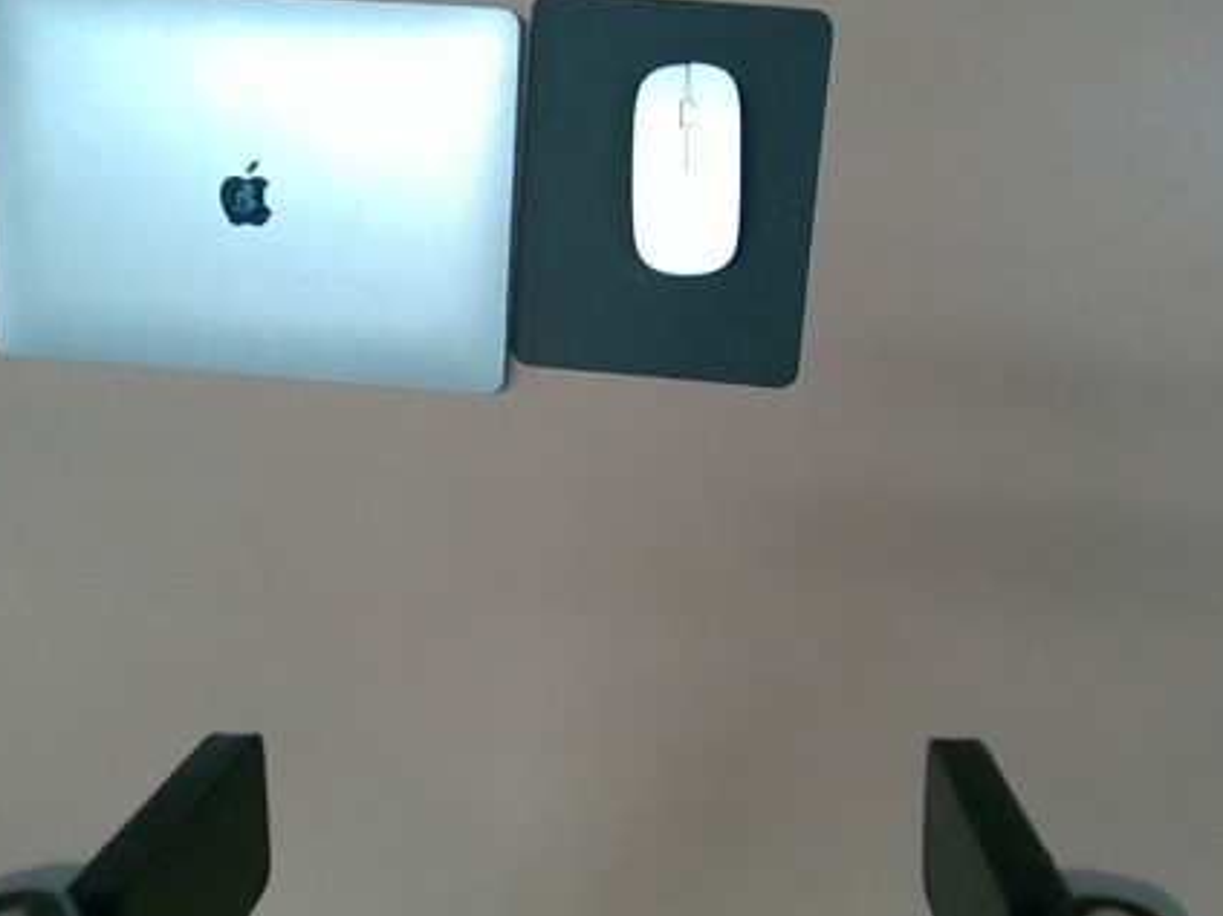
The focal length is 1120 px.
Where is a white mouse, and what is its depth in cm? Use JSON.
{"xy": [686, 131], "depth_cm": 60.4}
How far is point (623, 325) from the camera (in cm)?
63.6
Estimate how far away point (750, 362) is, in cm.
63.7
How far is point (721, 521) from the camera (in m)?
0.65
